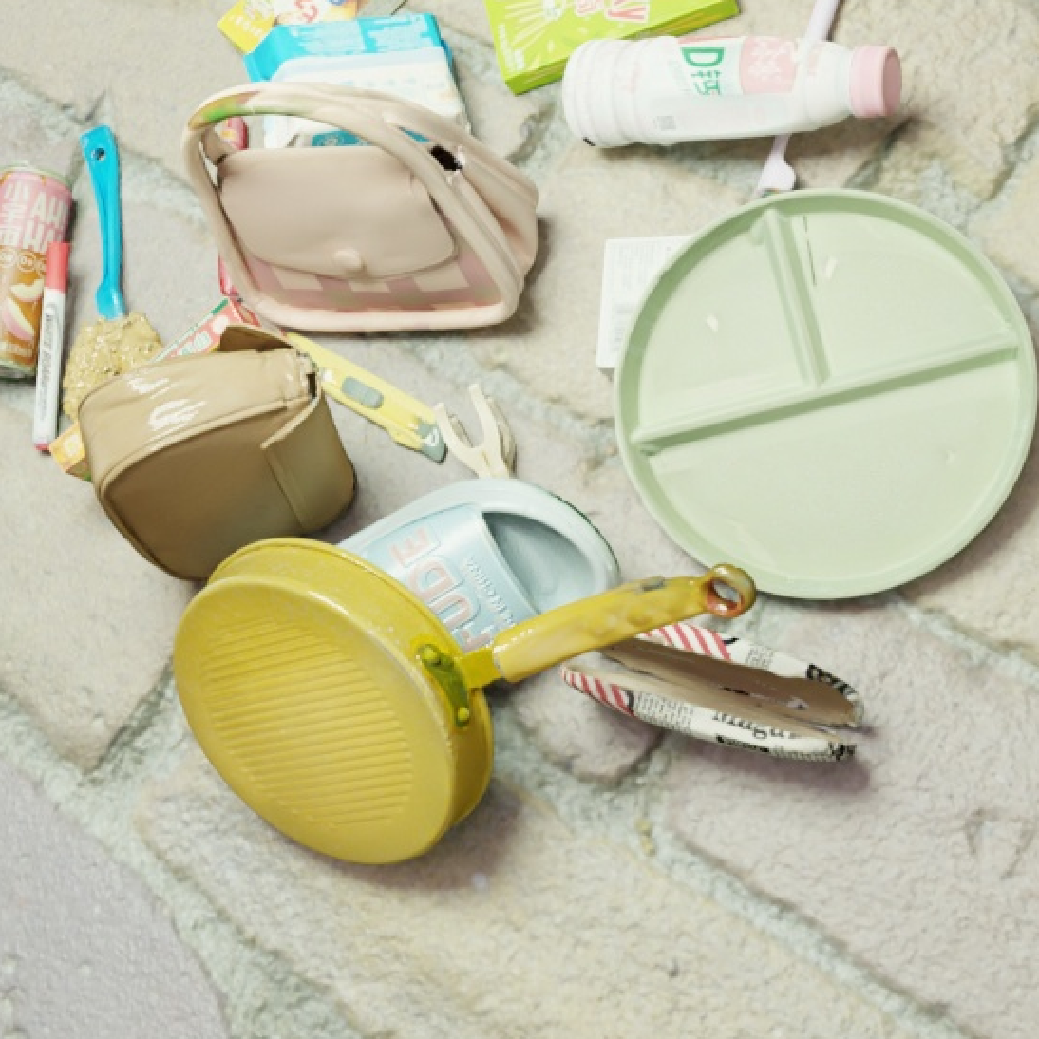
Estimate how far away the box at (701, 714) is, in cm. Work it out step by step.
Edges: (563, 664), (852, 756)
True size ≈ 16.4 cm
Size in the image = √((852 − 563)² + (756 − 664)²) = 303 px
Focal length ≈ 1740 px
Depth = focal length × true size / size in the image = 1740 × 16.4 / 303 = 94.2 cm
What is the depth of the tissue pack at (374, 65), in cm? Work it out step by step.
Edges: (252, 123), (464, 98)
True size ≈ 14.1 cm
Size in the image = √((464 − 252)² + (123 − 98)²) = 213 px
Depth = focal length × true size / size in the image = 1740 × 14.1 / 213 = 115.2 cm
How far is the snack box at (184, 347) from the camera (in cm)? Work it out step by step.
Edges: (60, 467), (242, 305)
True size ≈ 15.9 cm
Size in the image = √((242 − 60)² + (467 − 305)²) = 244 px
Depth = focal length × true size / size in the image = 1740 × 15.9 / 244 = 113.4 cm
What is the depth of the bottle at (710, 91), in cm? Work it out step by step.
Edges: (561, 95), (902, 81)
True size ≈ 20.5 cm
Size in the image = √((902 − 561)² + (95 − 81)²) = 341 px
Depth = focal length × true size / size in the image = 1740 × 20.5 / 341 = 104.6 cm
